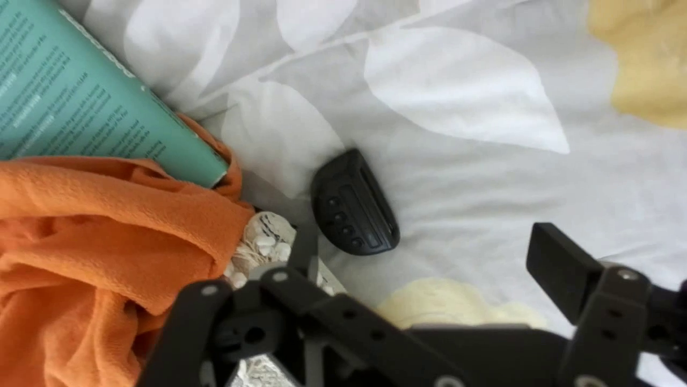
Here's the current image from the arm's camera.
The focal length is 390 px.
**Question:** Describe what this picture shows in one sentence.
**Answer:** A small black device with a row of buttons lies on a grey, white and yellow leaf-patterned fabric, next to an orange cloth and a teal printed item, with black gripper parts along the bottom edge.

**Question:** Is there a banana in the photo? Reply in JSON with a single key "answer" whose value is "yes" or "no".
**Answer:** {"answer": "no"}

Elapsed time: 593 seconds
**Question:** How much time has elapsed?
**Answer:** The elapsed time is 593 seconds.

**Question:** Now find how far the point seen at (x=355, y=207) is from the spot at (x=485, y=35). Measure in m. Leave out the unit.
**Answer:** 0.180

